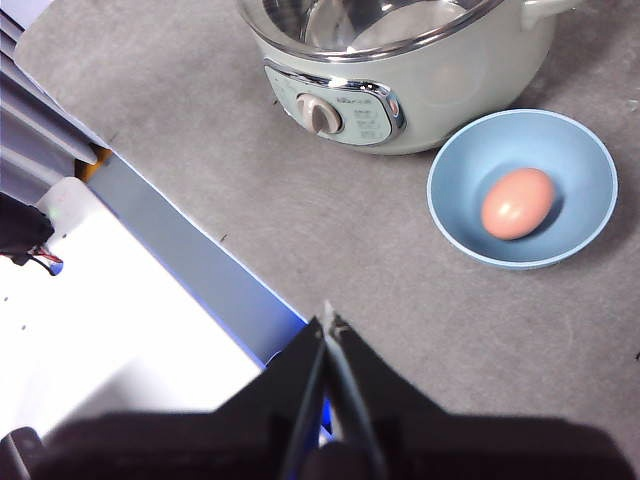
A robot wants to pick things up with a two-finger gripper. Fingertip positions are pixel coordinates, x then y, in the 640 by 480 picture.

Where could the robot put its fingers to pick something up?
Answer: [[528, 201], [626, 207]]

